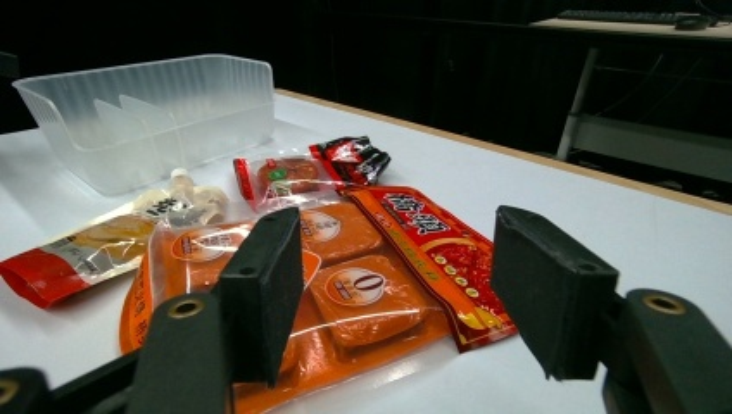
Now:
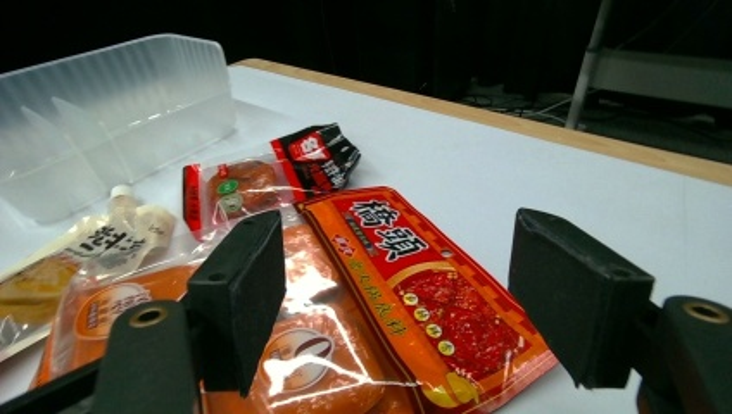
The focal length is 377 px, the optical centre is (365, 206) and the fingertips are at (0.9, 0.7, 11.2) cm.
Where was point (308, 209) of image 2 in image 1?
[350, 193]
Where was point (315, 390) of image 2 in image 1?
[374, 310]
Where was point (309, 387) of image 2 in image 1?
[370, 305]
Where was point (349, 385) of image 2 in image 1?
[401, 306]
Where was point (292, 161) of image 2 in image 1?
[330, 161]
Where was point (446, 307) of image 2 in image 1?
[469, 267]
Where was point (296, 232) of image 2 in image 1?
[342, 207]
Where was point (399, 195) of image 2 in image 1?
[422, 193]
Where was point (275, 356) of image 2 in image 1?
[338, 285]
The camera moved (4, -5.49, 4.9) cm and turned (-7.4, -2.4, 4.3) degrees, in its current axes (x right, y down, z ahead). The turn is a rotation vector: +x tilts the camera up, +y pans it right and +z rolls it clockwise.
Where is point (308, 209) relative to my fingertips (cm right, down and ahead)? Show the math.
In image 1: (350, 193)
Lens distortion: small
Corrected for the turn = (350, 193) rotated by (7.4, 2.4, -4.3) degrees = (363, 144)
Shift in y = 144 - 209 = -65 px
Pixels from centre = 144 - 206 = -62 px
Depth = (focal length · move down - pixels from centre · move ahead) / shift = (377 · (-5.49) - (-62) · 4.9) / (-65) = (-2069.73 - (-303.8)) / (-65) = -1765.93 / (-65) = 27.2 cm
Right of the camera = (x - centre x) · depth / focal length = (308 - 365) · 27.2 / 377 = -4.1 cm
Down from the camera = (y - centre y) · depth / focal length = (209 - 206) · 27.2 / 377 = 0.2 cm
Offset = (right, down, depth) - fingertips = (-4.1, 0.2, 27.2) - (0.9, 0.7, 11.2) = (-5.0, -0.5, 16.0) cm
Is that point where the fingertips would close? no
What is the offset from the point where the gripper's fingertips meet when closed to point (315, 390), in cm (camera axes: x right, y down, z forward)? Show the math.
In image 1: (374, 310)
Lens distortion: small
Corrected for the turn = (374, 310) rotated by (7.4, 2.4, -4.3) degrees = (395, 258)
Shift in y = 258 - 390 = -132 px
Pixels from centre = 258 - 206 = 52 px
Depth = (focal length · move down - pixels from centre · move ahead) / shift = (377 · (-5.49) - 52 · 4.9) / (-132) = (-2069.73 - 254.8) / (-132) = -2324.53 / (-132) = 17.6 cm
Right of the camera = (x - centre x) · depth / focal length = (315 - 365) · 17.6 / 377 = -2.3 cm
Down from the camera = (y - centre y) · depth / focal length = (390 - 206) · 17.6 / 377 = 8.6 cm
Offset = (right, down, depth) - fingertips = (-2.3, 8.6, 17.6) - (0.9, 0.7, 11.2) = (-3.2, 7.9, 6.4) cm
Is that point where the fingertips would close? no
